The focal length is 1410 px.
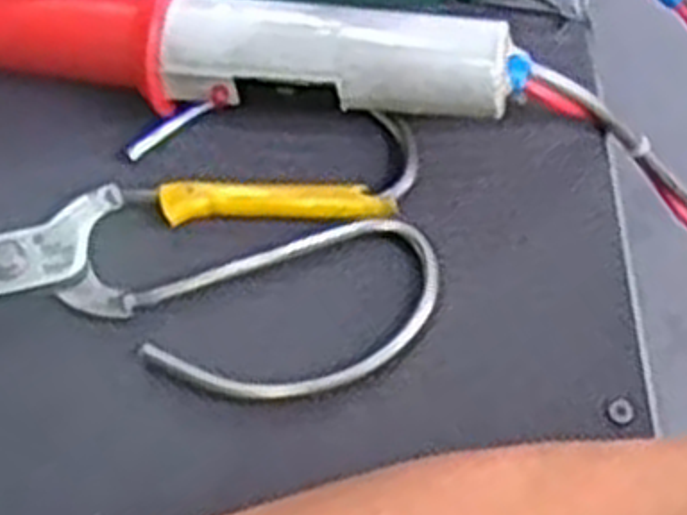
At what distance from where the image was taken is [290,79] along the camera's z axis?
1.401 ft

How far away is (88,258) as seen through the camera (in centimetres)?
43.4

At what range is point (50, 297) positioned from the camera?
1.410ft

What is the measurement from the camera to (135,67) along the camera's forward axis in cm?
43.5

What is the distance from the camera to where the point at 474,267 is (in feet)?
1.414

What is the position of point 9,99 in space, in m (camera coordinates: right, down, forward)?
(-0.108, -0.052, 0.464)

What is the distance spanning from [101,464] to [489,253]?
0.130 meters

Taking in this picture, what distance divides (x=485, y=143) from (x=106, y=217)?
120 mm

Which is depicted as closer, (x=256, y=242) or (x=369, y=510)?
(x=369, y=510)

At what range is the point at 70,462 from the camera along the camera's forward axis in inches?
15.98

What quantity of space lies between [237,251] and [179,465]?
0.220ft

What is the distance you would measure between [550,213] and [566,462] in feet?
0.365

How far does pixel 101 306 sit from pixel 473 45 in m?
0.136

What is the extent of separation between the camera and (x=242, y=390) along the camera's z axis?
41.8 cm

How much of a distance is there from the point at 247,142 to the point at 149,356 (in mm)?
75

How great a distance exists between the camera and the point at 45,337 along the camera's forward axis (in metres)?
0.424

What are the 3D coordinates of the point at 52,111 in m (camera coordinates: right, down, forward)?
(-0.093, -0.047, 0.459)

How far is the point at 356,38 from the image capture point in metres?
0.422

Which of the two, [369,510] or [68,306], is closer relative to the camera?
[369,510]

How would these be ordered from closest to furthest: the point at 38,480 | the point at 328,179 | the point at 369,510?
1. the point at 369,510
2. the point at 38,480
3. the point at 328,179

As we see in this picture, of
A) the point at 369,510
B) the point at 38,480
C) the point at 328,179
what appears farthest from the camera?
the point at 328,179

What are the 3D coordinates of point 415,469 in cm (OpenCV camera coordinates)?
(1.8, 5.2, 35.4)
